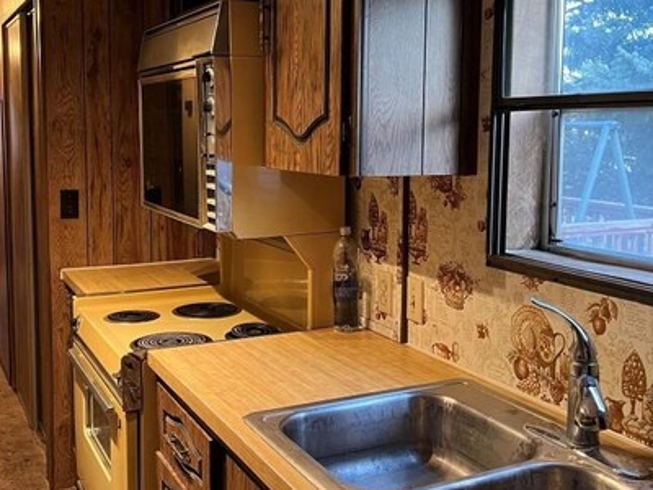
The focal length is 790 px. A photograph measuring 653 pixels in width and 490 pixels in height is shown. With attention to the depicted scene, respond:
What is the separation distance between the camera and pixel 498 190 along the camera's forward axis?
67.9 inches

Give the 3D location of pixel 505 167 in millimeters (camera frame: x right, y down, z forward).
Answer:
(386, -168, 1714)

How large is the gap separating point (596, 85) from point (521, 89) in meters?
0.16

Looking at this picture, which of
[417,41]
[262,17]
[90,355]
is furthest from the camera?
[90,355]

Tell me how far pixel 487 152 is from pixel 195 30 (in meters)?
0.94

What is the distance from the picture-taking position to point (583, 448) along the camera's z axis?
1428 mm

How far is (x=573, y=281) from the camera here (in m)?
1.55

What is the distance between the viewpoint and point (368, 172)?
66.1 inches

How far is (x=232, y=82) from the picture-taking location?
6.69 feet

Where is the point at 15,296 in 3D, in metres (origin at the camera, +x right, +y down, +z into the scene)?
(-1.62, 0.27, 4.08)

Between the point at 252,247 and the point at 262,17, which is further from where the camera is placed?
the point at 252,247

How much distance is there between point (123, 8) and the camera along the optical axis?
3.12m

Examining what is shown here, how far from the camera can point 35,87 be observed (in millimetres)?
3154

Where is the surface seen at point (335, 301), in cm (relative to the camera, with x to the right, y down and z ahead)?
(2, 16, 221)

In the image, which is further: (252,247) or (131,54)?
(131,54)

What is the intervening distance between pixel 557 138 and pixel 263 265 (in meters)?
1.14

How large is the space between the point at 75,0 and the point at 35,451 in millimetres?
1997

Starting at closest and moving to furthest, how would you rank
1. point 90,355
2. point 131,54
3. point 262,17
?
point 262,17 < point 90,355 < point 131,54

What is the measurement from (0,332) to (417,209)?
3551mm

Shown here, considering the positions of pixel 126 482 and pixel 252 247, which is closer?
pixel 126 482

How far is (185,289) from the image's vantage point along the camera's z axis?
2.83 m

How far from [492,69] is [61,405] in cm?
229

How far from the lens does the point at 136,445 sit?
82.5 inches
